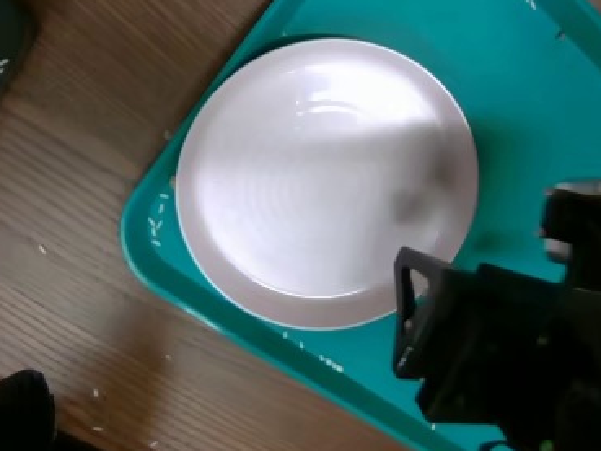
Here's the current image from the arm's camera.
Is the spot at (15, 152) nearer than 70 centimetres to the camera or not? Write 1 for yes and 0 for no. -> 1
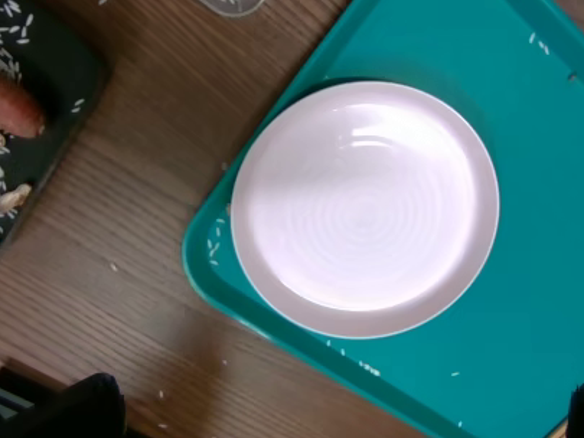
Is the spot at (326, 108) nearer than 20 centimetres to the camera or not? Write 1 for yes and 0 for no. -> 0
